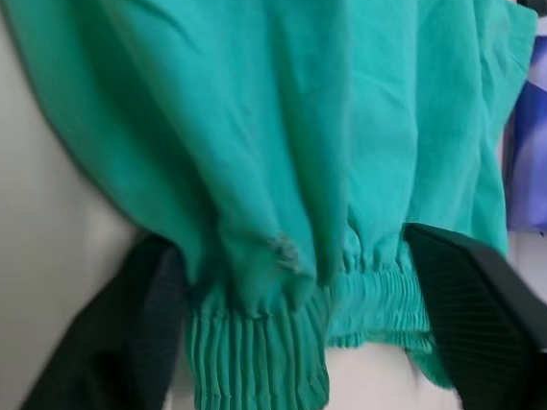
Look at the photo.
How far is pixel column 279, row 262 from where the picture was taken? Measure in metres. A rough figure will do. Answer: 0.09 metres.
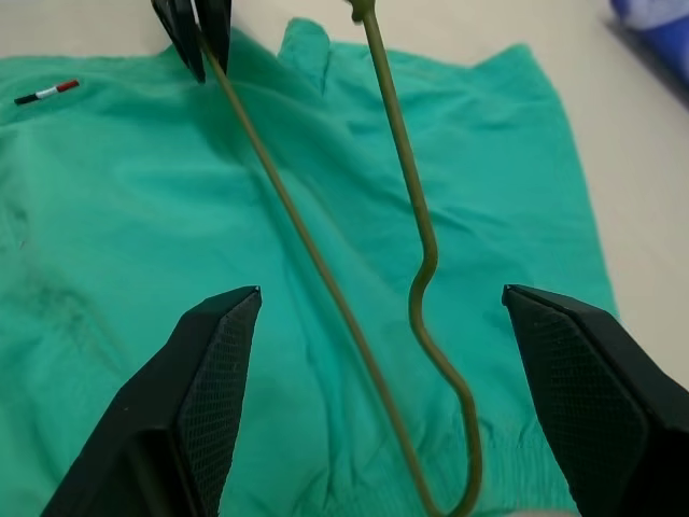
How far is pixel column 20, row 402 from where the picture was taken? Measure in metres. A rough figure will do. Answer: 0.16 metres.
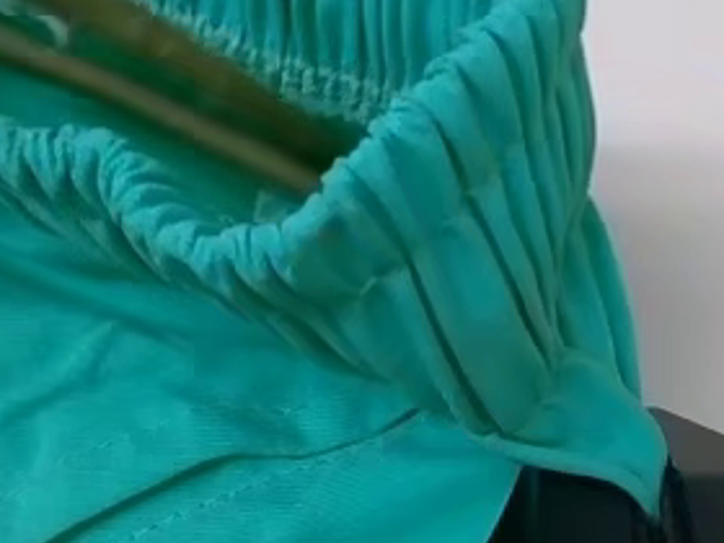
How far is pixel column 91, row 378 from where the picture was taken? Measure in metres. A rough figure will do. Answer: 0.11 metres.
